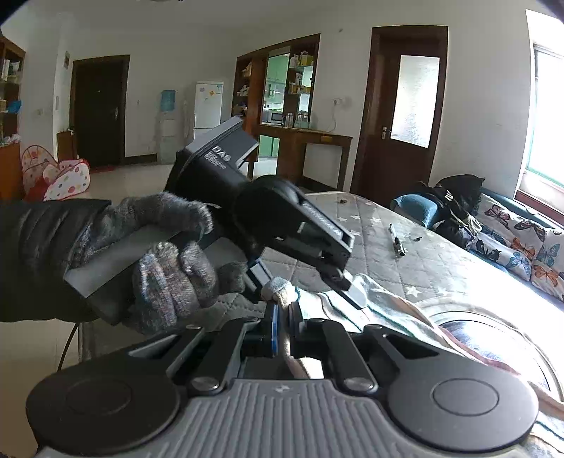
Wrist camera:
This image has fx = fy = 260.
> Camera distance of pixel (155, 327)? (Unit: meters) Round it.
0.15 m.
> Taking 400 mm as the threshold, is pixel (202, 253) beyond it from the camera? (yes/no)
No.
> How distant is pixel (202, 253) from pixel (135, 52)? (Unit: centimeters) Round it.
513 cm.
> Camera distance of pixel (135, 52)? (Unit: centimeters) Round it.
313 cm.
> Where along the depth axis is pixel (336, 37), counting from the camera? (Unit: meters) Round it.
2.32 m.
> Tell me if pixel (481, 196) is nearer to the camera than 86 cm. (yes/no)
No.
